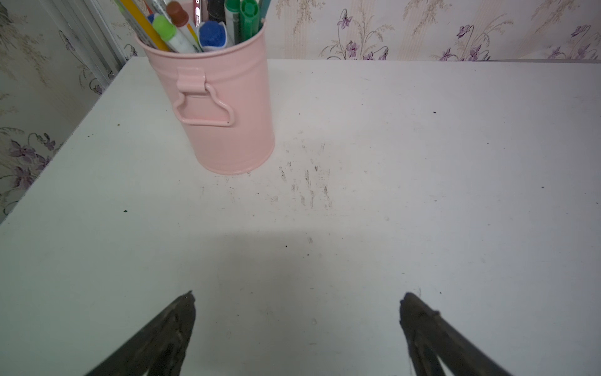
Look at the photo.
Input: Check if point column 339, row 223 is closer to camera than point column 238, row 91. True or false?
Output: false
Input: I'd like to know the distance between point column 226, row 106 and point column 238, row 91. Use cm.
Output: 1.4
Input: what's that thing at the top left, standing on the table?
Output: it's a pink bucket-style holder with pens and markers in it.
Input: At what distance from the camera does point column 226, row 106 appear? Use cm.
Output: 16.0
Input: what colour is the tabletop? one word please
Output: white
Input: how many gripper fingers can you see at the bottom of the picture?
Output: there are two gripper fingers.
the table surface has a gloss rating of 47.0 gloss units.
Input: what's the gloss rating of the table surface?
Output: the table surface has a gloss rating of 47.0 gloss units.
Input: So how far away from us is the pink metal cup at column 224, row 107 in this picture? Use cm.
Output: 16.0
